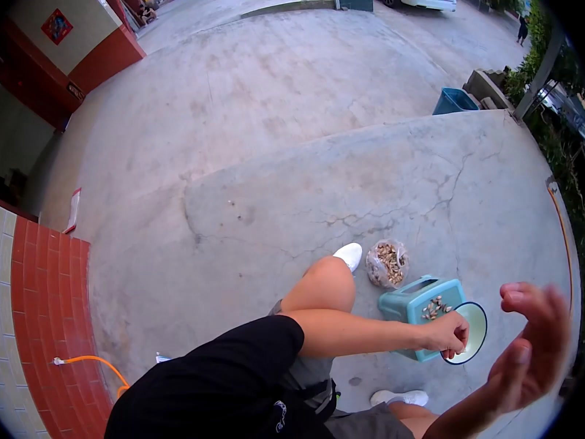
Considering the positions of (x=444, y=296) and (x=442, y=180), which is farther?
(x=442, y=180)

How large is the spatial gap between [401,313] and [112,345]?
1.598 metres

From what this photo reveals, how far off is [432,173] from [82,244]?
7.791 ft

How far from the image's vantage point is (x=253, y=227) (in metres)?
1.037

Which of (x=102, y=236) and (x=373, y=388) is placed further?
(x=102, y=236)

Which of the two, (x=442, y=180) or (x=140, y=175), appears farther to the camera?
(x=140, y=175)

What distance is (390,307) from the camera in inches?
27.40

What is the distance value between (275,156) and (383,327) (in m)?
1.016

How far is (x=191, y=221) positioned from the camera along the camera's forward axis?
3.614 feet

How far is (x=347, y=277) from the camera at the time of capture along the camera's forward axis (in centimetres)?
42.3

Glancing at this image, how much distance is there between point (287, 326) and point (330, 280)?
12.6 centimetres

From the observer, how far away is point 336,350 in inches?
13.06

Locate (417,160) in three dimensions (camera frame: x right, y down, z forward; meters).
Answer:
(0.667, -0.309, 1.040)

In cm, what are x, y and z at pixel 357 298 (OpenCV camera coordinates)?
(26.7, 31.8, 84.8)

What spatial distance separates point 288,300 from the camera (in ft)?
1.376

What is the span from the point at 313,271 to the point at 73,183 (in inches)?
111.38

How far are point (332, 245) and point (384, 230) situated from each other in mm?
243

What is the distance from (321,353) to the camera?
33.7 centimetres

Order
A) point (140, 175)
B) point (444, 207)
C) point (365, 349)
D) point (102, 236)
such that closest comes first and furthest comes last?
point (365, 349)
point (444, 207)
point (102, 236)
point (140, 175)

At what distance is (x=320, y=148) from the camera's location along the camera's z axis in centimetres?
112.7

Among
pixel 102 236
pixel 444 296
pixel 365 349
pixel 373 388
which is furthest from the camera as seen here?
pixel 102 236

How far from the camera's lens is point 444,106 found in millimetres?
1319

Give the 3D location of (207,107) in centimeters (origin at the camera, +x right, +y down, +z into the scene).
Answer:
(-76.3, -103.4, 178.1)
